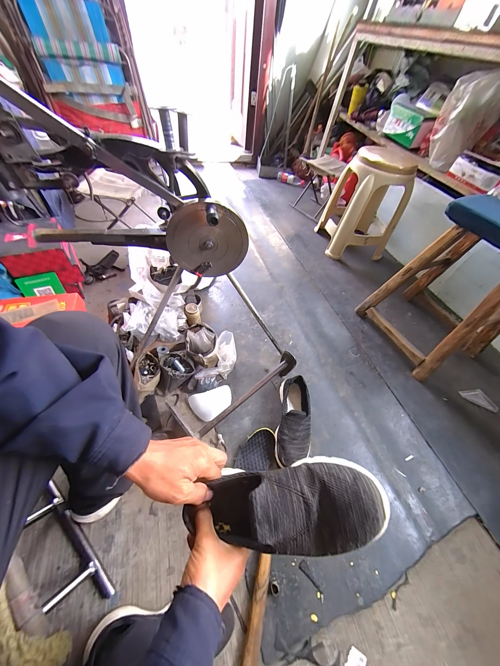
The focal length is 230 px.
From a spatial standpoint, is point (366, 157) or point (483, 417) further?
point (366, 157)

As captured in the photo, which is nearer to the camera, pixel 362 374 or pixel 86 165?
pixel 86 165

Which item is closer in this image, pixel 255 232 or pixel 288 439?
pixel 288 439

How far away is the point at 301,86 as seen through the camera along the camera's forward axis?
4.062ft

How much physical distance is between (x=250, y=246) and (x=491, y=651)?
4.438 feet

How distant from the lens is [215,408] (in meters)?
0.680

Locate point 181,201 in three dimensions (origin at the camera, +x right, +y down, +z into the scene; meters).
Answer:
(-0.125, -0.238, 0.417)

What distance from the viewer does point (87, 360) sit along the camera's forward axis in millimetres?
306

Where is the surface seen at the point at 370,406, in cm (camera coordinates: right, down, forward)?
(39.0, 23.6, 74.0)

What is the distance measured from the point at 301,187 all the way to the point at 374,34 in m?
0.838

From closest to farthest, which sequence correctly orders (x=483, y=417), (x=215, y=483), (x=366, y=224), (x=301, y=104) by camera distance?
(x=215, y=483), (x=483, y=417), (x=366, y=224), (x=301, y=104)

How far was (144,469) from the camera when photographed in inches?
11.32

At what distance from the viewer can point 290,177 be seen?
1.505 m

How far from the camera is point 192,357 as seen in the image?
68.8 centimetres

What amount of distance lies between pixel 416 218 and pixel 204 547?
1349mm

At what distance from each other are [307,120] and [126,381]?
1.754 metres

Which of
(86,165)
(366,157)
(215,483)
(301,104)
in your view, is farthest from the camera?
(301,104)

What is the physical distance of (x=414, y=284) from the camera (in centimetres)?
94.4

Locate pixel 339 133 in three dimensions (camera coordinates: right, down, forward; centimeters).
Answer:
(52.2, -116.4, 134.1)

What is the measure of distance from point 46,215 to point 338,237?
1141mm

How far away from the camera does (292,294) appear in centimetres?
98.8

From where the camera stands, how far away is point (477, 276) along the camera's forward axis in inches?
35.22

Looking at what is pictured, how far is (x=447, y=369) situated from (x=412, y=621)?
27.09 inches
